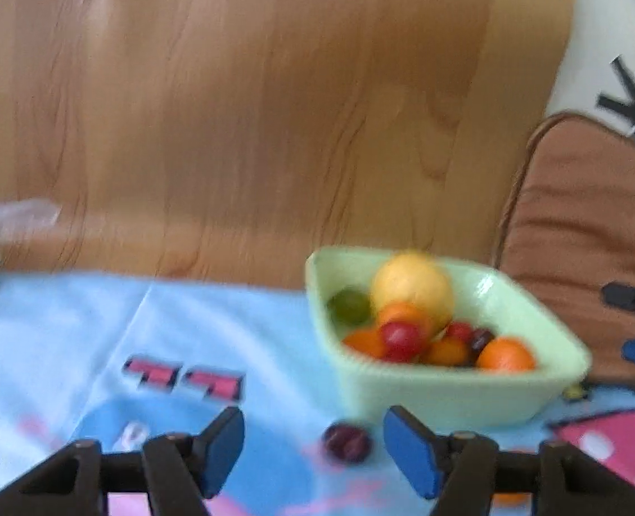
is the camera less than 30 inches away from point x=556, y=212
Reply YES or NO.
YES

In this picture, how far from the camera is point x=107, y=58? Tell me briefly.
12.7 inches.

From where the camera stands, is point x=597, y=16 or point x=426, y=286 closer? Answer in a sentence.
Point x=426, y=286 is nearer.

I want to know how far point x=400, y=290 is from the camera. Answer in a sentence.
That's 11.2 inches.

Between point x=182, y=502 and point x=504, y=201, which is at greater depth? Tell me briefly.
Point x=504, y=201, I'd say.

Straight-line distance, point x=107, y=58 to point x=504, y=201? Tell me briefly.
Looks like 16.4 inches.

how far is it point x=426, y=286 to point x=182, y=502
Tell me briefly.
About 9.4 inches, straight-line.

